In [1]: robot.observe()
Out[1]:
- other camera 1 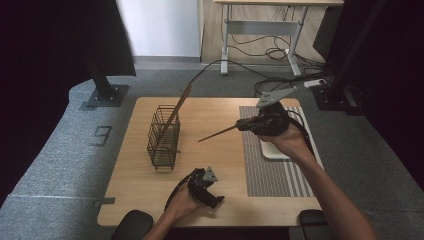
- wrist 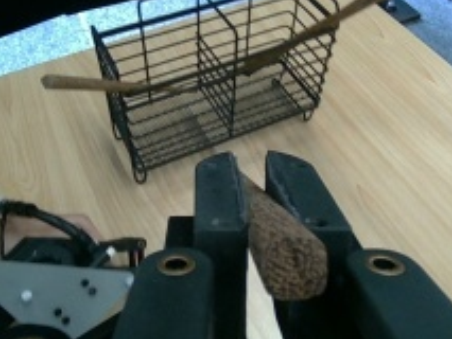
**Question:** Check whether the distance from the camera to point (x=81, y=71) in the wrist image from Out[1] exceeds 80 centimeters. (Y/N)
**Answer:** N

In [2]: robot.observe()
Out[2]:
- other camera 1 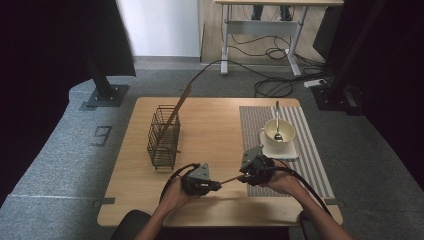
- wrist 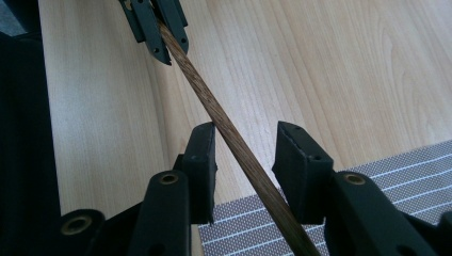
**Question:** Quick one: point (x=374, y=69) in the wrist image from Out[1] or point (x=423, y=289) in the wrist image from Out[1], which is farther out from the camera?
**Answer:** Point (x=374, y=69) in the wrist image from Out[1] sits farther back.

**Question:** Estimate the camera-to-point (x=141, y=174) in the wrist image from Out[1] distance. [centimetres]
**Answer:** The camera is 45.9 centimeters from point (x=141, y=174) in the wrist image from Out[1].

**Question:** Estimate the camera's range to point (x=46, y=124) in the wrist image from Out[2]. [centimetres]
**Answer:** 19.6 centimeters.

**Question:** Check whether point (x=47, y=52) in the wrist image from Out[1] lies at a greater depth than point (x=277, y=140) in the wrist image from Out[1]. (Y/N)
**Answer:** Y

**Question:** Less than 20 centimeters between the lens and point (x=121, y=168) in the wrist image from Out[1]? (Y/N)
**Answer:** N

